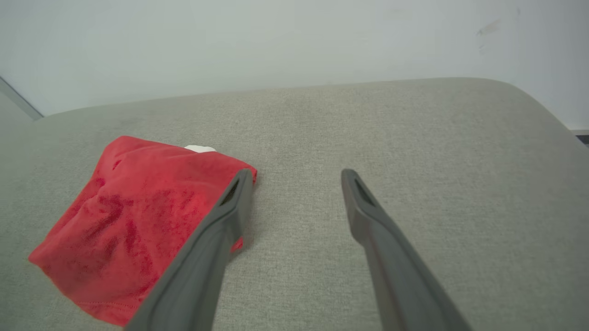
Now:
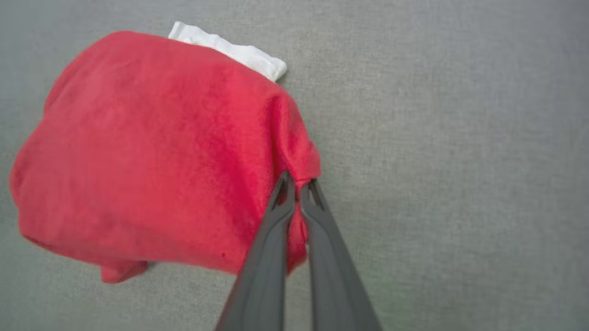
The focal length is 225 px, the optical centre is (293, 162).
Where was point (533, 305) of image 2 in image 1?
[483, 313]
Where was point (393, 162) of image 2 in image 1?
[344, 214]
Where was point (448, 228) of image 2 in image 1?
hidden
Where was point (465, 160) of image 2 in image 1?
[396, 205]
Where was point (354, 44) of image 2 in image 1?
[307, 140]
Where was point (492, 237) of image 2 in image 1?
[431, 260]
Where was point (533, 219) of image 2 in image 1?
[459, 240]
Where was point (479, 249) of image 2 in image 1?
hidden
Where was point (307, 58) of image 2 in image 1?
[275, 152]
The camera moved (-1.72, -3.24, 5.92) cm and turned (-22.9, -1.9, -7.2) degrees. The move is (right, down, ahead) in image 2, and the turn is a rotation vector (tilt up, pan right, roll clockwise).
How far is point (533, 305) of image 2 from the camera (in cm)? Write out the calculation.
Match in image 1: (483, 313)
Lens distortion: too large to triangulate
Depth by eye ≈ 13.5 cm
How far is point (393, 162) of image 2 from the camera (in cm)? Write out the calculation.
Match in image 1: (344, 214)
Lens distortion: small
Without the rotation = (344, 214) rotated by (22.9, 1.9, 7.2) degrees = (350, 130)
Parallax in x = 350 − 393 = -43 px
Pixels from centre = 350 − 293 = 57 px
Depth = (focal length × move right − pixels from centre × move ahead) / parallax = (225 × (-1.72) − 57 × 5.92) / (-43) = (-387 − 337.44) / (-43) = -724.44 / (-43) = 16.8 cm
